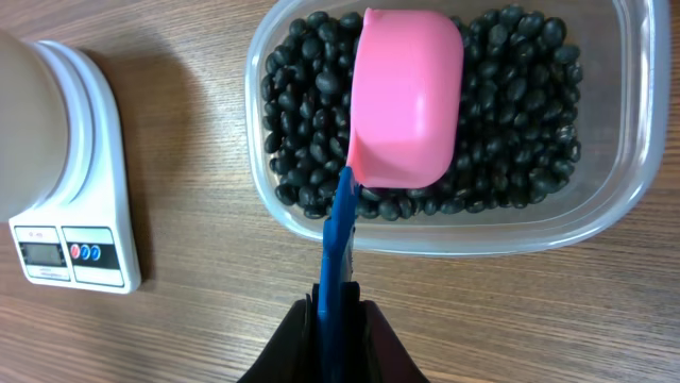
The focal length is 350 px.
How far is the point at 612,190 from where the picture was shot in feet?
0.39

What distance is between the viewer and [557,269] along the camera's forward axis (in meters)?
0.19

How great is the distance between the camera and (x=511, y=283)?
7.81 inches

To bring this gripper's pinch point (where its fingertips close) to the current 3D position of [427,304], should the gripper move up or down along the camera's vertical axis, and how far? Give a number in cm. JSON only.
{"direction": "down", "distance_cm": 3.7}

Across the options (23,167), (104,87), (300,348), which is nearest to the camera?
(300,348)

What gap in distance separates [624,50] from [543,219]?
65mm

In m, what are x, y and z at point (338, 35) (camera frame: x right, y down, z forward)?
(0.001, -0.069, 0.152)

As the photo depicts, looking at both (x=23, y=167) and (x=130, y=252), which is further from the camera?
(x=130, y=252)

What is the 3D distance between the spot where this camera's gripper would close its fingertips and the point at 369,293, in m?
0.14

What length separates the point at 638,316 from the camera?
178mm

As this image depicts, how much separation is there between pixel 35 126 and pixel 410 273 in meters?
0.27

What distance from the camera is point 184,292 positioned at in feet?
0.96

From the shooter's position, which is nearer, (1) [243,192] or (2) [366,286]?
(2) [366,286]

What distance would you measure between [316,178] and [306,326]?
0.286 feet

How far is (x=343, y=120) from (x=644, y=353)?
198 mm

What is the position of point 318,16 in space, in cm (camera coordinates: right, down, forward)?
(-0.8, -7.7, 15.2)

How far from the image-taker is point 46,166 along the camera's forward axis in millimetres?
248

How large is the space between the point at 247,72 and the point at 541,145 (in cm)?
14.1

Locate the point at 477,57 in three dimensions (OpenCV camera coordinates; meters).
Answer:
(0.067, -0.063, 0.163)

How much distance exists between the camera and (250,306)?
10.55 inches

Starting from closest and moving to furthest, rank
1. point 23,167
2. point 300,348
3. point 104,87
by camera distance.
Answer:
point 300,348
point 23,167
point 104,87

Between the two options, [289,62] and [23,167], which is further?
[23,167]

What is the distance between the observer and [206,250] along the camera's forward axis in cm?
27.8

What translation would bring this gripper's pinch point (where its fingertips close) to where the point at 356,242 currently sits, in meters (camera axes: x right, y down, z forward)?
(0.009, -0.012, 0.057)

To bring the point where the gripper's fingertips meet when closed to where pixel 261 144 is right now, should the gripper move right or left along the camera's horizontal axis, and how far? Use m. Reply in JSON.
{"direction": "left", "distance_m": 0.035}

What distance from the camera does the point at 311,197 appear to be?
15.7 centimetres

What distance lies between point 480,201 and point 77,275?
35.2 cm
